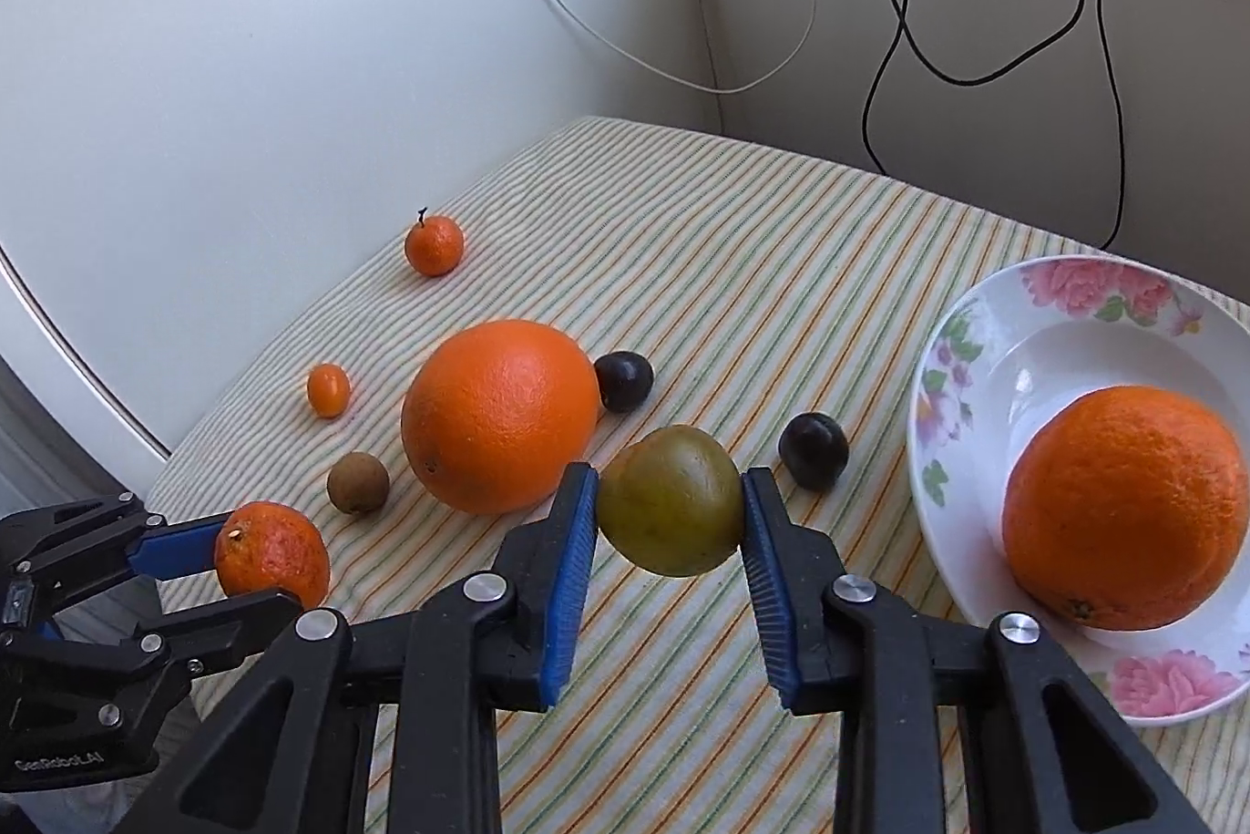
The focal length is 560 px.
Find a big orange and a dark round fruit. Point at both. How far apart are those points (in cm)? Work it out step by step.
Big orange: at (503, 403), depth ≈ 16.5 cm
Dark round fruit: at (812, 445), depth ≈ 17.1 cm
Offset in the image plane ≈ 9.7 cm
Depth offset = 17.1 - 16.5 = 0.6 cm
Straight-line distance = √(offset in the image plane² + depth offset²) = √(9.7² + 0.6²) = 9.7 cm
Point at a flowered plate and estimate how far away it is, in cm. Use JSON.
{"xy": [1045, 334], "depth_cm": 17.8}
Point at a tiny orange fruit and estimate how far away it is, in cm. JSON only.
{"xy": [432, 242], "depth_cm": 30.6}
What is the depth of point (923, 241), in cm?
25.2
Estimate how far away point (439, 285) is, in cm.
31.2
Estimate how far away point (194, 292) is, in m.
0.262
